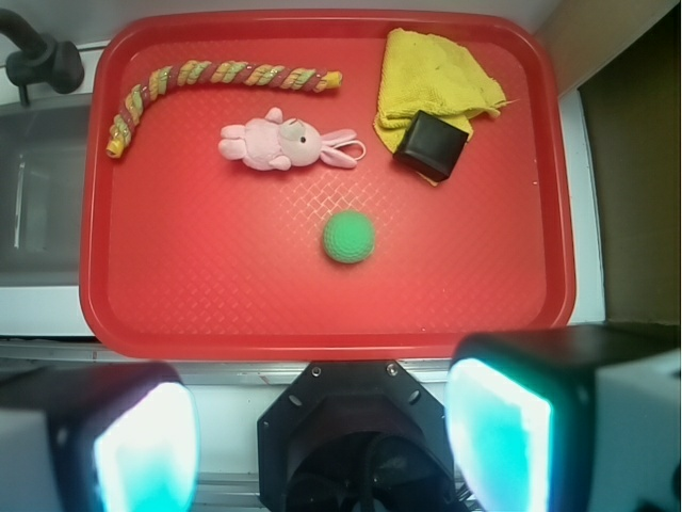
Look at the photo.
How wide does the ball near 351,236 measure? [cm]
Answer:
around 3.9 centimeters
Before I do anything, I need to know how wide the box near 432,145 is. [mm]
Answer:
around 46 millimeters
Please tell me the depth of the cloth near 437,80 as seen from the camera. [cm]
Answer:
around 28.2 centimeters
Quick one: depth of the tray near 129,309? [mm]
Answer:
around 285 millimeters
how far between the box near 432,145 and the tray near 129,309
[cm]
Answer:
around 27.9 centimeters
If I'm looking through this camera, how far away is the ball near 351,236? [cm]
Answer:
around 26.4 centimeters
